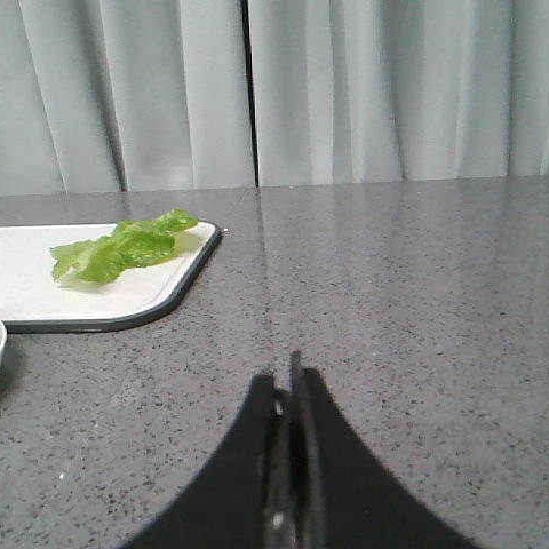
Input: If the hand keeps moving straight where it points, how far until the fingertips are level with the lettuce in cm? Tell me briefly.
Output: The lettuce: 38.3 cm.
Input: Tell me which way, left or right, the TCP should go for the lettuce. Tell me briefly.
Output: My answer: left.
